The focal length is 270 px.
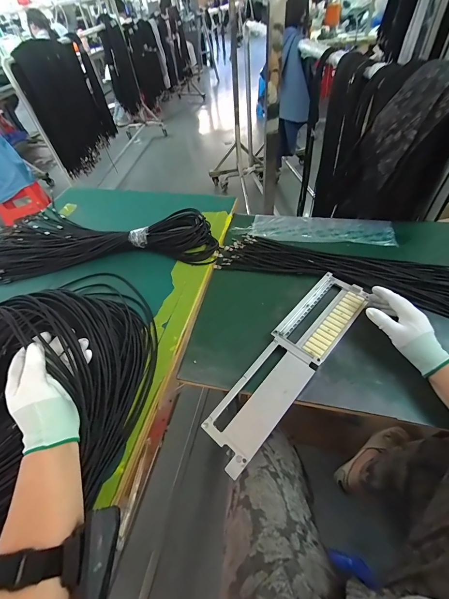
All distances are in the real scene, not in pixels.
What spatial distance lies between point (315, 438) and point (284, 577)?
48.3 centimetres

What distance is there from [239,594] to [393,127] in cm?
89.8

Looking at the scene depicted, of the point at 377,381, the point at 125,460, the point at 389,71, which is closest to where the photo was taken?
the point at 125,460

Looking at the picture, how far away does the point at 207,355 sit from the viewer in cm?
50.2

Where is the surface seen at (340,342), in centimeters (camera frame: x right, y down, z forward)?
(20.7, 7.7, 49.1)

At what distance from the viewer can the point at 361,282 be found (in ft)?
1.826

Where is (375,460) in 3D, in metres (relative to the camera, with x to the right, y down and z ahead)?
(0.355, 0.378, 0.645)

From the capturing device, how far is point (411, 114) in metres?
0.565

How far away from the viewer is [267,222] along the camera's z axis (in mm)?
729

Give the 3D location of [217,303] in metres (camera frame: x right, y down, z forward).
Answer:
(-0.013, 0.008, 0.566)

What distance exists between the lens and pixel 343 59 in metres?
0.834

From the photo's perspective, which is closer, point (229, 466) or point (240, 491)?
point (229, 466)

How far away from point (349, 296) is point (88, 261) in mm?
600

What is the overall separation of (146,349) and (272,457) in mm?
320

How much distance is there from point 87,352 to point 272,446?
1.307ft

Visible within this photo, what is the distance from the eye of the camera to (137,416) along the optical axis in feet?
1.407

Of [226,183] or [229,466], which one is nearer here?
[229,466]

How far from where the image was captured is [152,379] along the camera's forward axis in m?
0.466

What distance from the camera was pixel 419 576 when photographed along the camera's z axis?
0.396 m

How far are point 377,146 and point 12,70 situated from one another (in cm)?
221.7

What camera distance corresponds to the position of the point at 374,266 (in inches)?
22.75

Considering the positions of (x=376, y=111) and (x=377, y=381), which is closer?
(x=377, y=381)

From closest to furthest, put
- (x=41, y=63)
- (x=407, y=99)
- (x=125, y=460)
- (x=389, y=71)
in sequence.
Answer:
(x=125, y=460) → (x=407, y=99) → (x=389, y=71) → (x=41, y=63)
